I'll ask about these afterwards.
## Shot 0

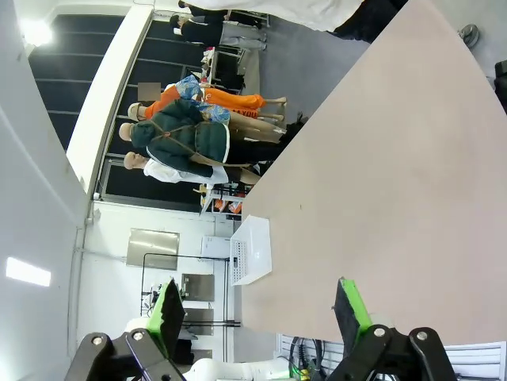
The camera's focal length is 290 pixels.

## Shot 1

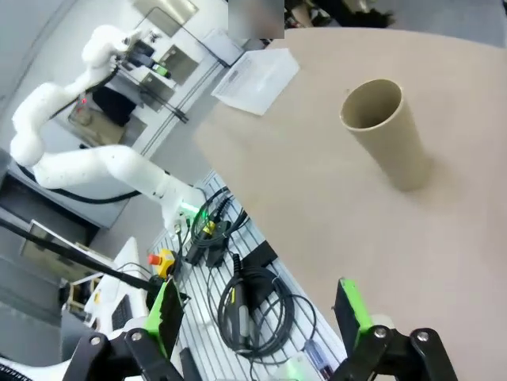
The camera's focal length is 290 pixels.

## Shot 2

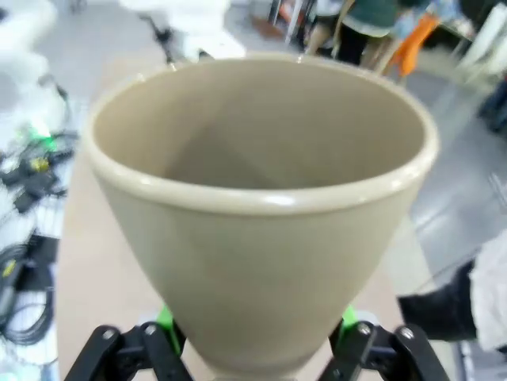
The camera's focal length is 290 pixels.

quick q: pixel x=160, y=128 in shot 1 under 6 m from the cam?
Yep.
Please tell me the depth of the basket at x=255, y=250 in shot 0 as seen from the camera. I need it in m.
1.05 m.
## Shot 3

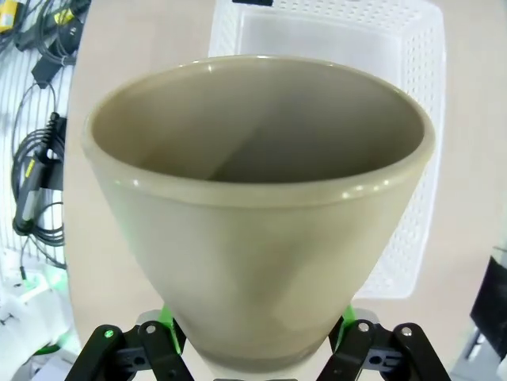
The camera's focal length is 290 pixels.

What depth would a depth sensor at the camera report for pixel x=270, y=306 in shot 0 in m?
0.91 m.
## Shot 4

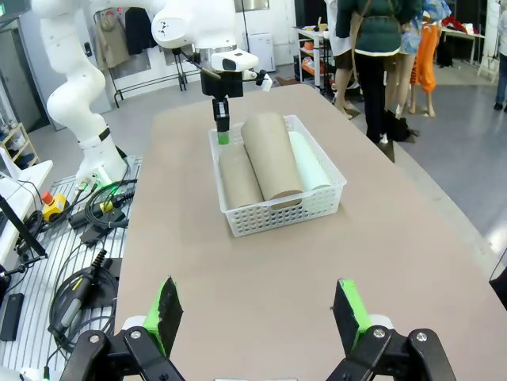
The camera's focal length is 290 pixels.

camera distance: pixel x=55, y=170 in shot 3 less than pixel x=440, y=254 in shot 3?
Nope.
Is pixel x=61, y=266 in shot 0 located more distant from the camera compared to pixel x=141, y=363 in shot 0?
Yep.
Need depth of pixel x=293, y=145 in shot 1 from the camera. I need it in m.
0.63 m.
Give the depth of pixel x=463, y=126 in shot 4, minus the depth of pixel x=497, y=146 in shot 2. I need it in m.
-0.35 m.
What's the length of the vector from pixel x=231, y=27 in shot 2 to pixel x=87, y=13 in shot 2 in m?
1.88 m.
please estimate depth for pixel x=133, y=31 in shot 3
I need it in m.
0.28 m.
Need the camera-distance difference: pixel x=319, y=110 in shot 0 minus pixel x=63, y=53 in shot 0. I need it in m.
-3.27 m.
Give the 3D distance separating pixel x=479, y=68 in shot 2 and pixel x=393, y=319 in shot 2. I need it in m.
5.19 m.
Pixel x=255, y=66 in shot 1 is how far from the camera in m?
0.98 m.
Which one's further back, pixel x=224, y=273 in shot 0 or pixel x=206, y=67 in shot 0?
Pixel x=206, y=67 in shot 0.
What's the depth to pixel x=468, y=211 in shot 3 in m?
0.29 m.
